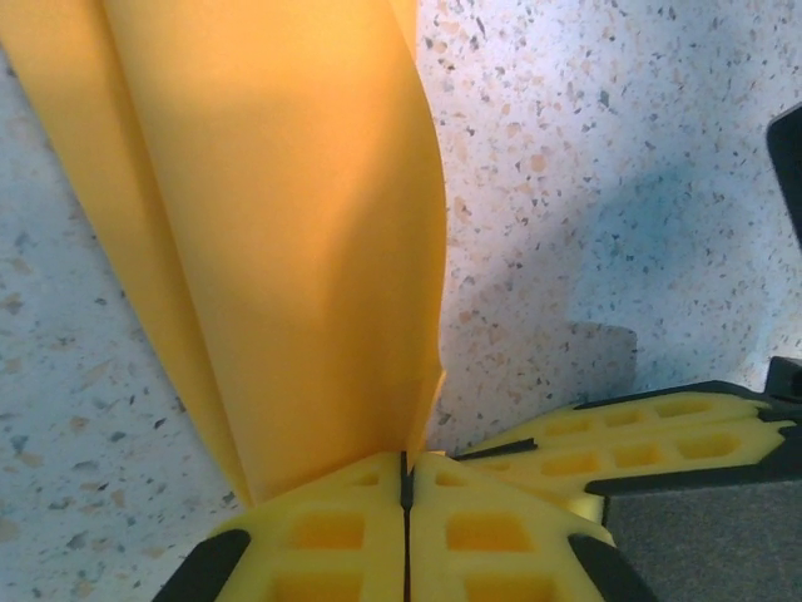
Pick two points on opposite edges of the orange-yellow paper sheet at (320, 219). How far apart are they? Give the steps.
Actual size ≈ 5.9 cm
Opposite edges: (108, 254), (443, 199)
Apparent size = √((443 − 108)² + (254 − 199)²) = 339 px
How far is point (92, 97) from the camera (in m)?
0.069
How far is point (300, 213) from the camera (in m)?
0.082
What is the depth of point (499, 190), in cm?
10.9
